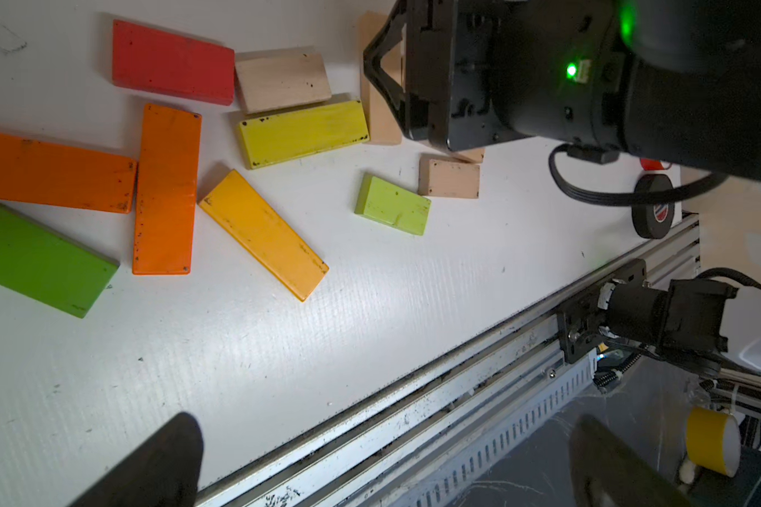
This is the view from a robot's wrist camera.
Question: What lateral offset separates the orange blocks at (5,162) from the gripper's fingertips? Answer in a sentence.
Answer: I need to move sideways to line up with the orange blocks at (5,162), and the move is 0.178 metres to the left.

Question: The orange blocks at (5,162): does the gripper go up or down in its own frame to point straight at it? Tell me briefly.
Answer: It's up in the gripper's frame.

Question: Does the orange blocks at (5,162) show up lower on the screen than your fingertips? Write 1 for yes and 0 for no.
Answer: 0.

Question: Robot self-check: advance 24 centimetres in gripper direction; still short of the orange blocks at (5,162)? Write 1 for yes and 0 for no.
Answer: 0

